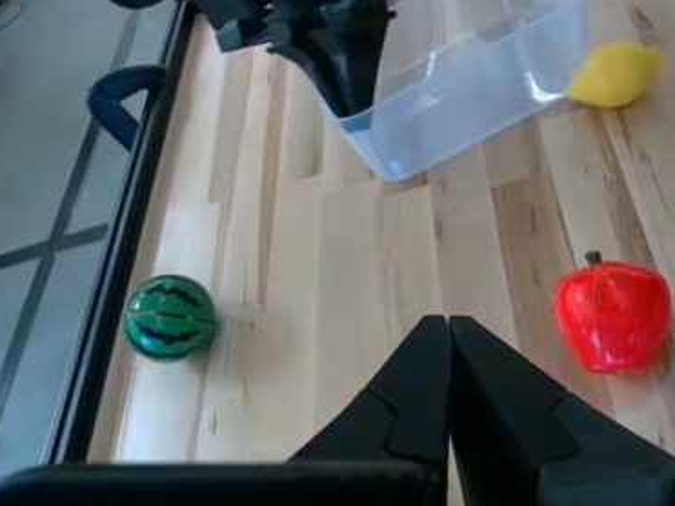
If this image were projected onto a thin screen and watched from behind the screen, would the pepper at [610, 301] appear to the left or right of the small watermelon at [170, 313]?
left

If the gripper moves right in the camera's view, relative to the small watermelon at [170, 313] is it heading toward it or away from it?
away from it

If the camera panned left, would the pepper at [610, 301]'s distance from the centre of the view grow?
yes

